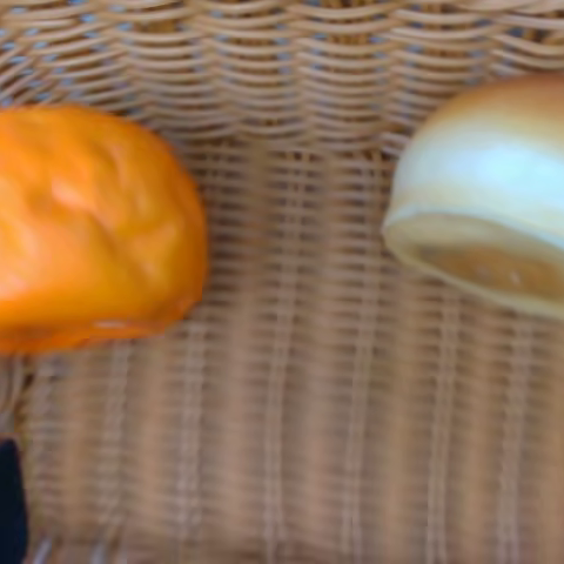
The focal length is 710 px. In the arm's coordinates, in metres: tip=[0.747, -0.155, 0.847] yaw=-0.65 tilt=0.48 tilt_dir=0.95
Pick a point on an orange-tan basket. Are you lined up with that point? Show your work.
Orange-tan basket: pixel (289, 389)
Spot straight below the gripper: (294, 412)
Offset right in the image ~ -0.001 m
Offset up in the image ~ 0.008 m
Image right, in the arm's axes = (cos(yaw), sin(yaw)) = (cos(-0.65), sin(-0.65)) = (0.796, -0.605)
Image up, in the arm's axes = (-sin(yaw), cos(yaw)) = (0.605, 0.796)
Move = offset right * image right + offset up * image up = -0.001 * (0.796, -0.605) + 0.008 * (0.605, 0.796) = (0.004, 0.007) m
New position = tip + move = (0.747, -0.155) + (0.004, 0.007) = (0.751, -0.148) m
Distance to move = sqrt(0.004**2 + 0.007**2) = 0.008 m
Lined up (within 0.02 m)? 0.008 < 0.02, so yes
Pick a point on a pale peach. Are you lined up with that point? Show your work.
Pale peach: pixel (524, 194)
Spot straight below the gripper: (294, 412)
Offset right in the image ~ 0.052 m
Offset up in the image ~ 0.056 m
Image right, in the arm's axes = (cos(yaw), sin(yaw)) = (cos(-0.65), sin(-0.65)) = (0.796, -0.605)
Image up, in the arm's axes = (-sin(yaw), cos(yaw)) = (0.605, 0.796)
Move = offset right * image right + offset up * image up = 0.052 * (0.796, -0.605) + 0.056 * (0.605, 0.796) = (0.075, 0.013) m
New position = tip + move = (0.747, -0.155) + (0.075, 0.013) = (0.822, -0.142) m
Distance to move = sqrt(0.075**2 + 0.013**2) = 0.076 m
Lined up (within 0.02 m)? 0.076 >= 0.02, so no
